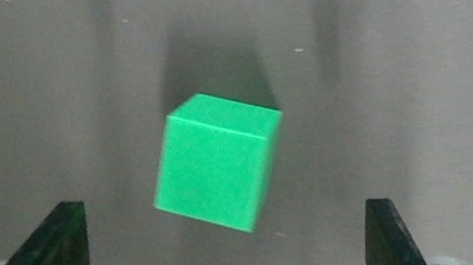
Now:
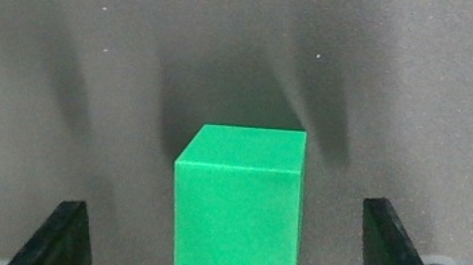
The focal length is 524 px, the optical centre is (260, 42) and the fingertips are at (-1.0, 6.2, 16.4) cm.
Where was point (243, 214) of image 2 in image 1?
[215, 165]
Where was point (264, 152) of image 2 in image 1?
[242, 121]
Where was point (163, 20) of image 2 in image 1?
[177, 2]
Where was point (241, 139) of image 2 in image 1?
[225, 108]
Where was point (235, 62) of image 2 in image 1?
[232, 45]
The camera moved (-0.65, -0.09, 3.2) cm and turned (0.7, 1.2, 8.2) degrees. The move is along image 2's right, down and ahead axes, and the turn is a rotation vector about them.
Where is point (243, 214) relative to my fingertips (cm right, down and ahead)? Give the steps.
In image 1: (215, 165)
Lens distortion: small
With the camera's turn undone = (215, 165) rotated by (-0.7, -1.2, -8.2) degrees = (222, 178)
Disparity in y = 178 - 214 = -36 px
Pixels from centre = 178 - 42 = 136 px
Depth = (focal length · move down - pixels from centre · move ahead) / disparity = (524 · (-0.09) - 136 · 3.2) / (-36) = (-47.16 - 435.2) / (-36) = -482.36 / (-36) = 13.4 cm
Right of the camera = (x - centre x) · depth / focal length = (243 - 260) · 13.4 / 524 = -0.4 cm
Down from the camera = (y - centre y) · depth / focal length = (214 - 42) · 13.4 / 524 = 4.4 cm
From the fingertips = (right, down, depth) - fingertips = (-0.4, 4.4, 13.4) - (-1.0, 6.2, 16.4) = (0.6, -1.8, -3.0) cm
Between the fingers? no
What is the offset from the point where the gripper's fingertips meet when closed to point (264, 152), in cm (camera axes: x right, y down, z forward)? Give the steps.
In image 1: (242, 121)
Lens distortion: small
With the camera's turn undone = (242, 121) rotated by (-0.7, -1.2, -8.2) degrees = (243, 130)
Disparity in y = 130 - 152 = -22 px
Pixels from centre = 130 - 42 = 88 px
Depth = (focal length · move down - pixels from centre · move ahead) / disparity = (524 · (-0.09) - 88 · 3.2) / (-22) = (-47.16 - 281.6) / (-22) = -328.76 / (-22) = 14.9 cm
Right of the camera = (x - centre x) · depth / focal length = (264 - 260) · 14.9 / 524 = 0.1 cm
Down from the camera = (y - centre y) · depth / focal length = (152 - 42) · 14.9 / 524 = 3.1 cm
From the fingertips = (right, down, depth) - fingertips = (0.1, 3.1, 14.9) - (-1.0, 6.2, 16.4) = (1.1, -3.1, -1.5) cm
Between the fingers? no
